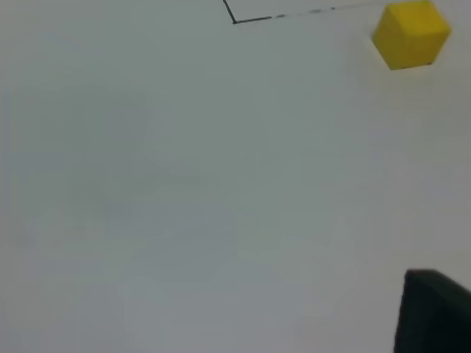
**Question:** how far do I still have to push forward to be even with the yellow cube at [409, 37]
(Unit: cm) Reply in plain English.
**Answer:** About 38.2 cm along the axis.

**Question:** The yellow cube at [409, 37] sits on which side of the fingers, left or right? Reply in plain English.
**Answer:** I'd say right.

